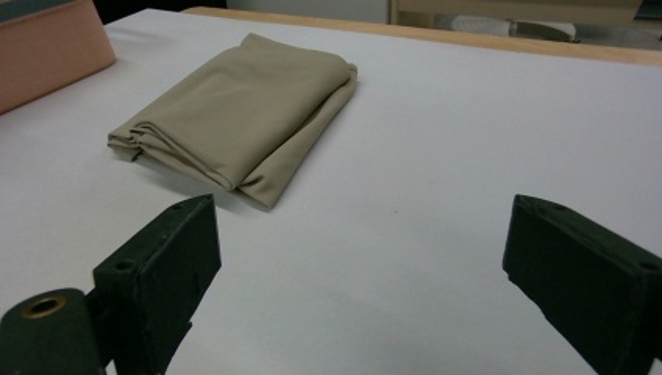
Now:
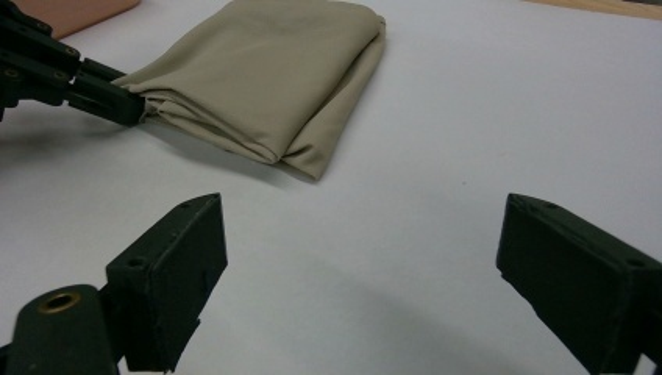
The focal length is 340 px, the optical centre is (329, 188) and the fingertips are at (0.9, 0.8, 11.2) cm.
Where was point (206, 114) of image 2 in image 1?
[177, 146]
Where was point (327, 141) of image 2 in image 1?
[280, 173]
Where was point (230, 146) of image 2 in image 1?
[195, 175]
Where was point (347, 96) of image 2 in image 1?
[307, 133]
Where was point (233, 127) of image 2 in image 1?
[197, 158]
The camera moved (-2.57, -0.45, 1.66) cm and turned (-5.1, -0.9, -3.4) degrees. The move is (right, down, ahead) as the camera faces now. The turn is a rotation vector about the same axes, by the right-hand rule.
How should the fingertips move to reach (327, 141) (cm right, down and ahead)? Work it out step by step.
Match in image 1: (280, 173)
Lens distortion: small
Corrected for the turn = (280, 173) rotated by (5.1, 0.9, 3.4) degrees = (287, 140)
Disparity in x = 287 - 327 = -40 px
Pixels from centre = 287 - 329 = -42 px
Depth = (focal length * move right - pixels from centre * move ahead) / disparity = (340 * (-2.57) - (-42) * 1.66) / (-40) = (-873.8 - (-69.72)) / (-40) = -804.08 / (-40) = 20.1 cm
Right of the camera = (x - centre x) * depth / focal length = (327 - 329) * 20.1 / 340 = -0.1 cm
Down from the camera = (y - centre y) * depth / focal length = (141 - 188) * 20.1 / 340 = -2.8 cm
Offset = (right, down, depth) - fingertips = (-0.1, -2.8, 20.1) - (0.9, 0.8, 11.2) = (-1.0, -3.6, 8.9) cm
Between the fingers? no
